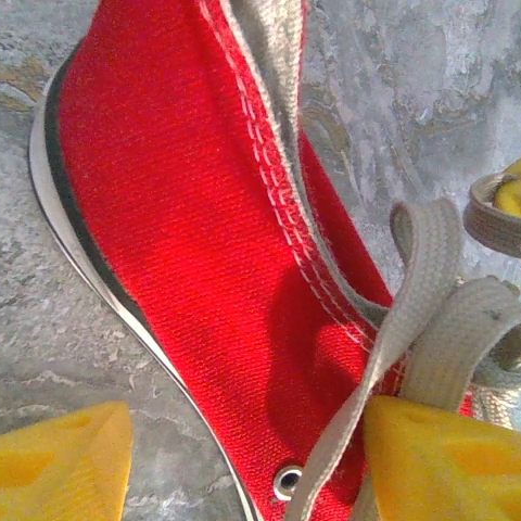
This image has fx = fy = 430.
Operator: Which has fewer pixel columns between it and the image's left edge: the white sole at (41, 174) or the red shoe at (188, 200)?
Robot: The white sole
Operator: Suppose the picture is reflected across a vertical line. Would the red shoe at (188, 200) then sit to the left or right of the white sole at (41, 174)?
Robot: Left
